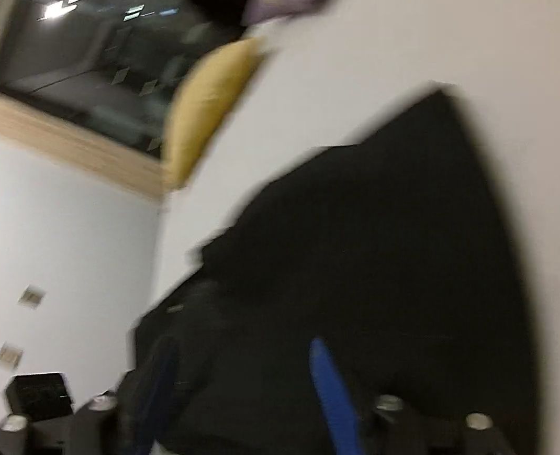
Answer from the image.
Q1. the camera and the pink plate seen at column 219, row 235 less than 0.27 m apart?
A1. I can't answer that: there isn't a pink plate in the photo.

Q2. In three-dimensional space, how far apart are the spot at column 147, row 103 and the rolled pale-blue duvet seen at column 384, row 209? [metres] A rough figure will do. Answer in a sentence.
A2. I can't tell, because I don't see any rolled pale-blue duvet.

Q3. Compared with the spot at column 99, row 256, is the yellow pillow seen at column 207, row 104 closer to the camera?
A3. yes

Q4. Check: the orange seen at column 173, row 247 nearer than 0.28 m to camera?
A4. The camera can't see the orange from here.

